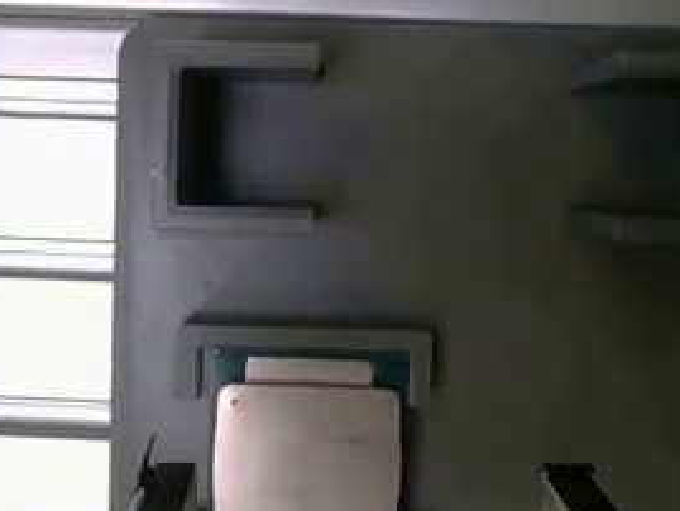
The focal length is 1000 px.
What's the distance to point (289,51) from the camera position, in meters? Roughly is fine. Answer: 0.20 m
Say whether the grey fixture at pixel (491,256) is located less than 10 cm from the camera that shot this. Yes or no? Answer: no
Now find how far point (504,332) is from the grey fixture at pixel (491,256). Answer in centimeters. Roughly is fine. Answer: 2 cm
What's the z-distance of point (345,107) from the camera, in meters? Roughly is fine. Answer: 0.24 m
